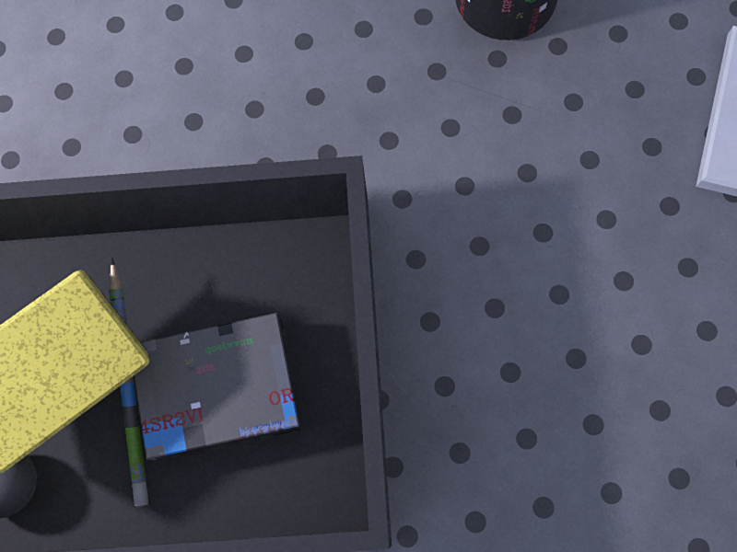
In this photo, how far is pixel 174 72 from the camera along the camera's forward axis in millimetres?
614

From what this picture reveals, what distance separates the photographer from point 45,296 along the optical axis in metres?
0.488

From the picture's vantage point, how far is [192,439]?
526mm

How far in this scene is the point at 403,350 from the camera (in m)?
0.565

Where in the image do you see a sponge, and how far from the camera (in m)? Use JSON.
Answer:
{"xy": [60, 363], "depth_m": 0.490}

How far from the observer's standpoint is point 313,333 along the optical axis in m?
0.567

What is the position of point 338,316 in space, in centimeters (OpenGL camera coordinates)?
(-1.7, -2.4, -56.8)

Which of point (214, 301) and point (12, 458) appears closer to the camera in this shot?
point (12, 458)

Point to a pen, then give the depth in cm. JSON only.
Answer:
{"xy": [130, 406], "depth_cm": 53.5}

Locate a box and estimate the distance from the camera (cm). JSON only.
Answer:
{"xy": [217, 388], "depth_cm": 53.2}

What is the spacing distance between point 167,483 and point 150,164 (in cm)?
19.3

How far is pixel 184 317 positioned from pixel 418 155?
0.557ft

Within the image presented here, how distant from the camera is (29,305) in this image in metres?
0.487

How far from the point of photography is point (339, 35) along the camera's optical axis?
2.019 feet

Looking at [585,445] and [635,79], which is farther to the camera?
[635,79]

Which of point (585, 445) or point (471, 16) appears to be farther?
point (471, 16)

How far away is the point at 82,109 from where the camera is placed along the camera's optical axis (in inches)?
24.02

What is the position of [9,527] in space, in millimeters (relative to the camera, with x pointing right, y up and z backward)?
(-200, -140, -547)

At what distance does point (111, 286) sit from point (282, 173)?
4.51 inches
